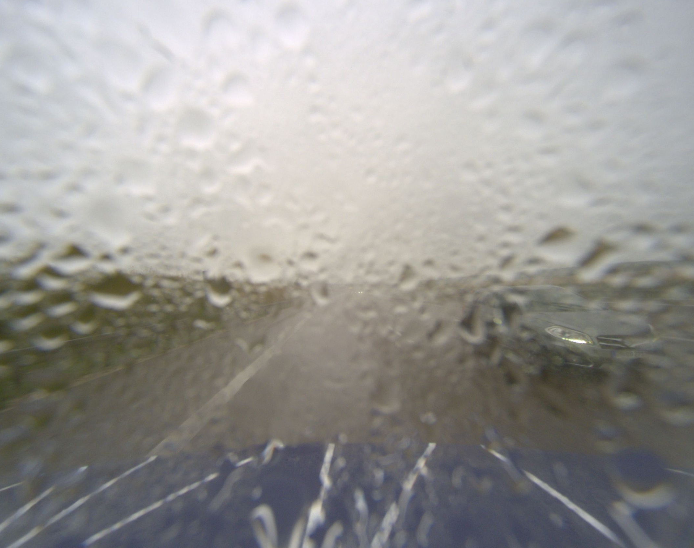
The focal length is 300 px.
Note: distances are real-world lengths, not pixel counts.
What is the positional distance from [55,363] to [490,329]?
9.40 meters

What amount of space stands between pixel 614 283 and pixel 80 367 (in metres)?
48.0

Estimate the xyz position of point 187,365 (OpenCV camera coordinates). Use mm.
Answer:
(-3830, 2189, 6804)

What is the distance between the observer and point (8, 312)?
8224 mm

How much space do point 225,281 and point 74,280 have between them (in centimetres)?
1847

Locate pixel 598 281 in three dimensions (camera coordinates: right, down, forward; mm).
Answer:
(31269, 1067, 38768)

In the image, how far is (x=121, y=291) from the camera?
1411 cm

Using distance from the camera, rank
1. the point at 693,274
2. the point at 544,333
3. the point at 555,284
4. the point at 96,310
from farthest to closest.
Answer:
1. the point at 555,284
2. the point at 693,274
3. the point at 96,310
4. the point at 544,333

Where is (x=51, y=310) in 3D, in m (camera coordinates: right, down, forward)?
(-10.41, 1.28, 9.85)

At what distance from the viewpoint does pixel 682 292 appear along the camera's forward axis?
1019 inches

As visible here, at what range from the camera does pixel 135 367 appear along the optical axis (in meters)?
6.68

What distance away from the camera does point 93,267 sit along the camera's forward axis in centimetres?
1451

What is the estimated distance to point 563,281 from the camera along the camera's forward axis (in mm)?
45244

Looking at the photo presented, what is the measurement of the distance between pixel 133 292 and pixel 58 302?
180 inches

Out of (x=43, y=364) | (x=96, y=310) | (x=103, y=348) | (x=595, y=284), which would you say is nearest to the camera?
(x=43, y=364)

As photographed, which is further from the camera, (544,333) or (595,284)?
(595,284)

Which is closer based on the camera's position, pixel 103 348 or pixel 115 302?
pixel 103 348

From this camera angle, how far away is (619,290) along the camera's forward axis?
31.3 meters

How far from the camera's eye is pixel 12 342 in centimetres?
735

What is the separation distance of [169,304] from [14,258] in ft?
21.4

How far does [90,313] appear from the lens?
10986 mm

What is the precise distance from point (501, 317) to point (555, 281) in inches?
1893

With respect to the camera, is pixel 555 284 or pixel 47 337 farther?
pixel 555 284
